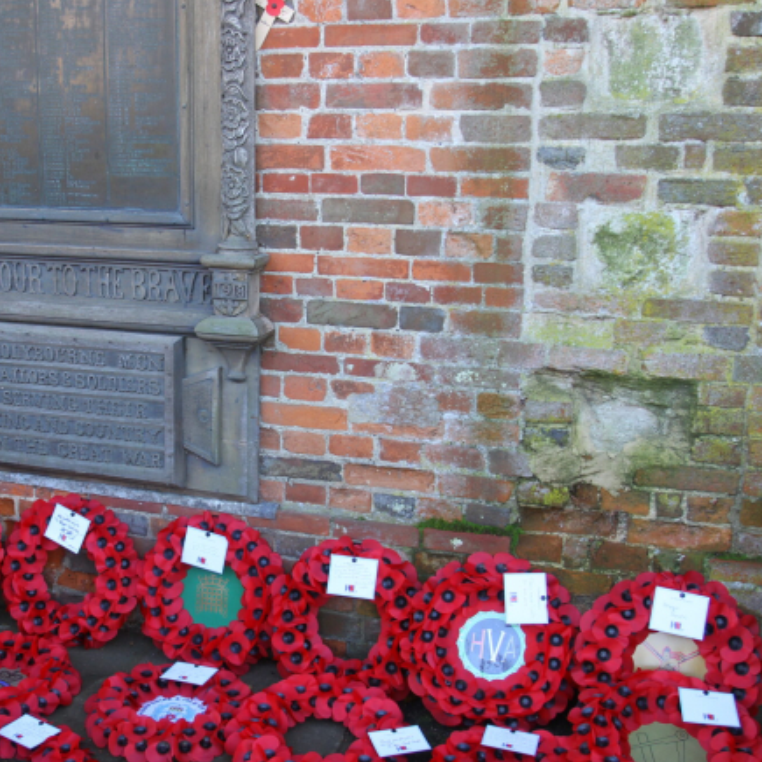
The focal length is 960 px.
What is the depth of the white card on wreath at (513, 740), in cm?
299.2
